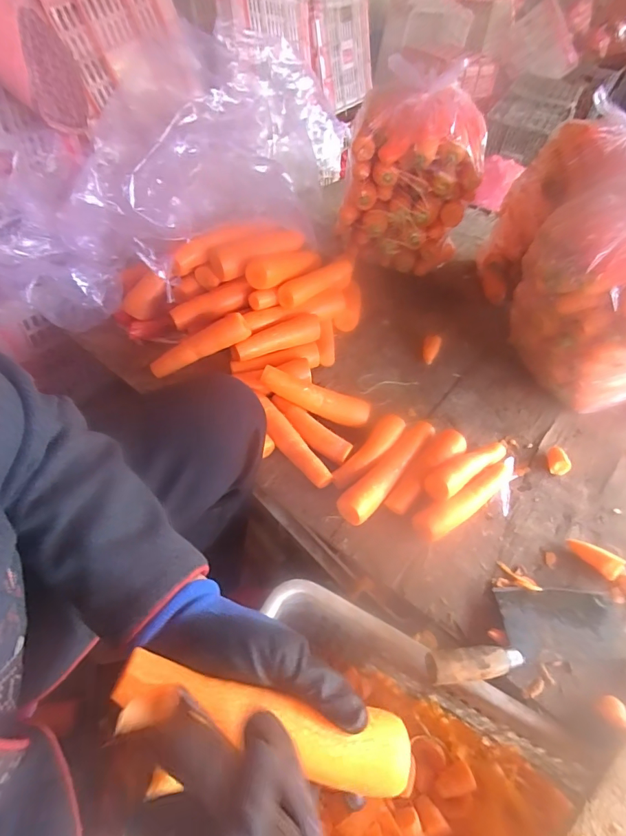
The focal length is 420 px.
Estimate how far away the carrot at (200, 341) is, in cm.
66.8
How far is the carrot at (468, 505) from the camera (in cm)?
56.5
